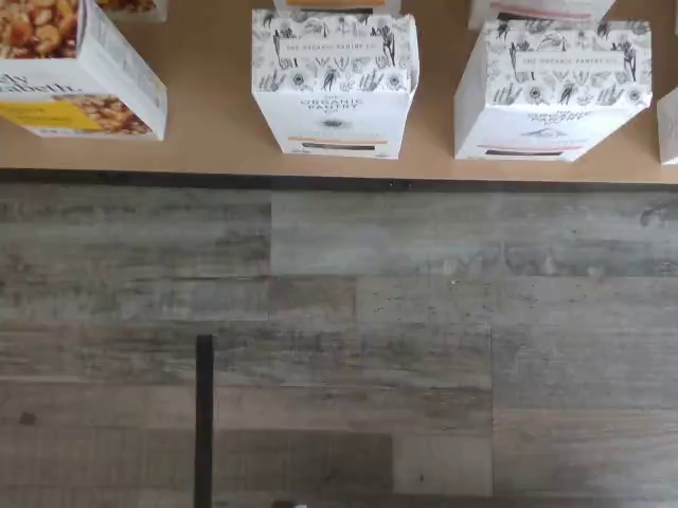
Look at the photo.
Operator: Tell me the distance from the viewpoint to the purely elizabeth box near (75,75).
Robot: Roughly 0.492m.
Operator: I'm trying to figure out if the spot at pixel (154,289) or the spot at pixel (61,24) is closer to the camera. Which?
Robot: The spot at pixel (61,24).
Operator: What is the direct line distance between the spot at pixel (293,265) and the purely elizabeth box near (75,75)?
Robot: Roughly 0.308m.
Operator: Check which of the spot at pixel (34,84) and the spot at pixel (293,265) is farther from the camera.
Robot: The spot at pixel (293,265).
Operator: Check whether the distance from the camera to the spot at pixel (158,42) is below 1m. (Y/N)
Robot: Y.
